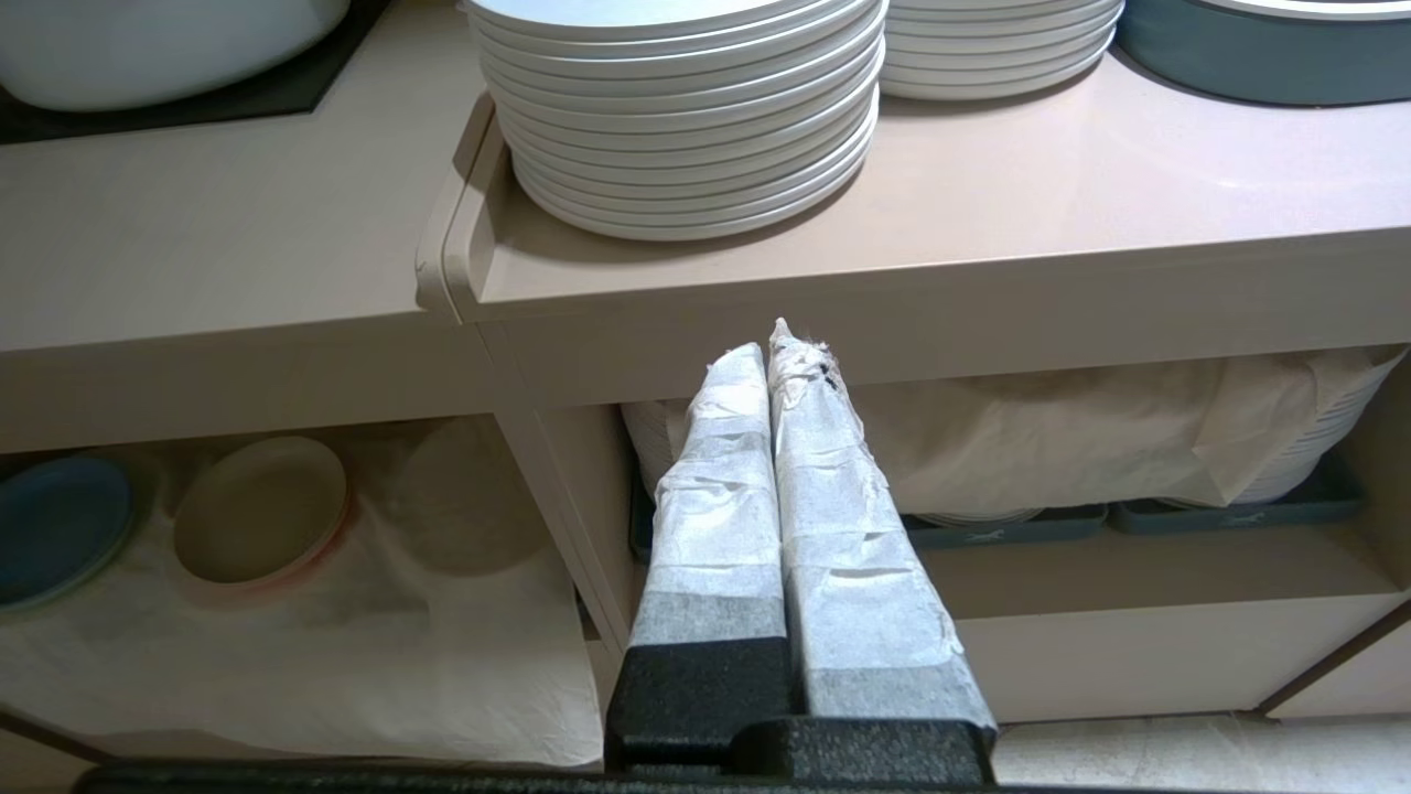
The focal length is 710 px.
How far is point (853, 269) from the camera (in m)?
0.383
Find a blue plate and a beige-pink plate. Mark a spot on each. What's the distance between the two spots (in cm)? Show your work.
Blue plate: pixel (54, 529), depth ≈ 83.8 cm
Beige-pink plate: pixel (260, 507), depth ≈ 83.2 cm
Gap across the image ≈ 25.4 cm
Depth gap = 83.8 − 83.2 = 0.6 cm
Distance = √(gap across the image² + depth gap²) = √(25.4² + 0.6²) = 25.4 cm
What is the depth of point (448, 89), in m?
0.578
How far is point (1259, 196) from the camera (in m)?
0.396
